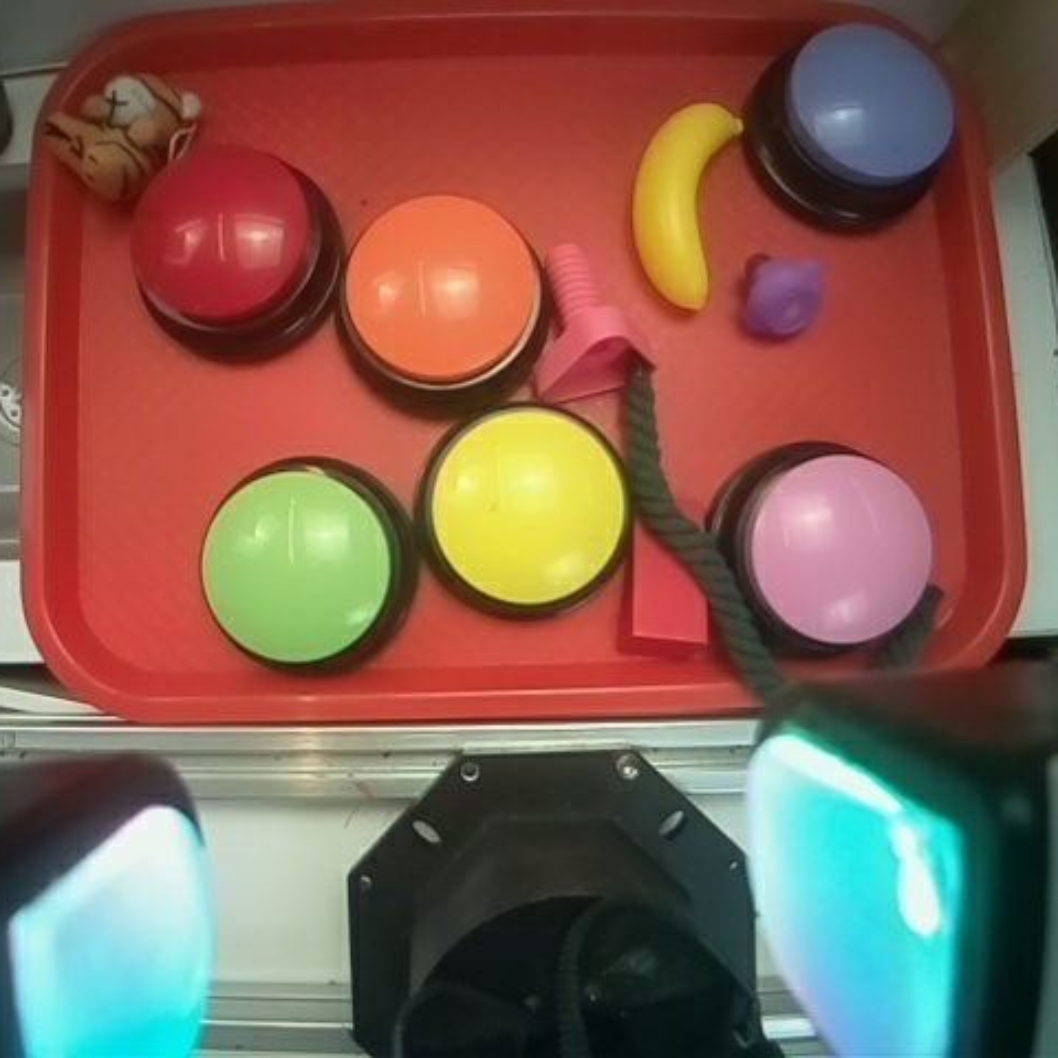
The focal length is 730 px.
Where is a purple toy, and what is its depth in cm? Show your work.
Pixel: (781, 294)
Edge pixels: (777, 339), (786, 260)
Size in pixels = sqrt((786 - 777)^2 + (339 - 260)^2) = 80 px
True size ≈ 3.0 cm
Depth = focal length * true size / size in pixels = 730 * 3.0 / 80 = 27.4 cm
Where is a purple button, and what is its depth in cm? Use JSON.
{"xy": [854, 113], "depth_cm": 27.4}
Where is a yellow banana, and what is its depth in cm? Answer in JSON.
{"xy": [677, 199], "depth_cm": 28.5}
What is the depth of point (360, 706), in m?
0.285
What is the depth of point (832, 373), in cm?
30.4
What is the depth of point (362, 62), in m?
0.309
